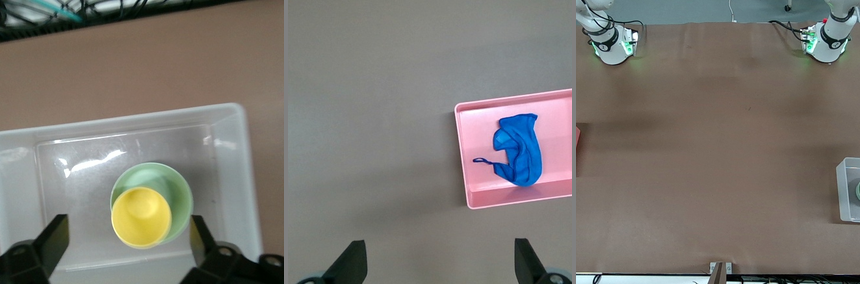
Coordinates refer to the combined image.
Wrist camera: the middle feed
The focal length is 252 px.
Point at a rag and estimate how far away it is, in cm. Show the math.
Location: (520, 151)
Edge pixels: (502, 176), (536, 115)
Span in the image = √((536 − 502)² + (176 − 115)²) = 70 px
True span ≈ 18.0 cm
Distance from the camera = focal length × true span ÷ span in the image = 252 × 18.0 ÷ 70 = 64.8 cm
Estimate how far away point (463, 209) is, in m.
0.68
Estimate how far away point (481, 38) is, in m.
0.62
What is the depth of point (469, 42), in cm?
62.2
